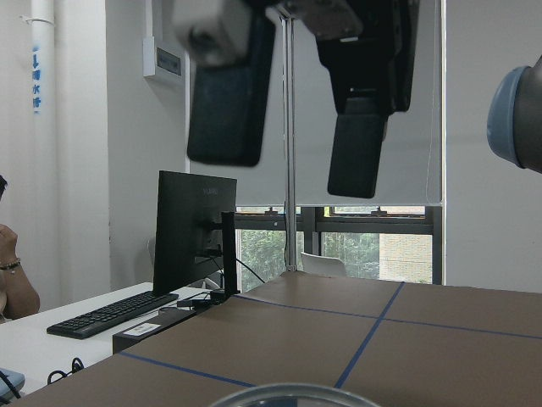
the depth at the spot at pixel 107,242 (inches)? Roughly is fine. Measured from the camera, the spot at pixel 107,242 is 89 in away.
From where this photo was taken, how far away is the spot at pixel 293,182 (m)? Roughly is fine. The distance from the camera to the spot at pixel 293,182 is 1.41 m.
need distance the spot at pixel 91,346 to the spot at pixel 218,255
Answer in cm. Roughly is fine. Between the spot at pixel 91,346 and the spot at pixel 218,255, the distance is 45 cm.
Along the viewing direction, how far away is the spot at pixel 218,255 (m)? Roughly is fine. From the lens, the spot at pixel 218,255 is about 1.28 m away.
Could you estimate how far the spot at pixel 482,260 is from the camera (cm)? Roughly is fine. The distance between the lens and the spot at pixel 482,260 is 222 cm.
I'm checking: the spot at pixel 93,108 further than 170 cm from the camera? Yes
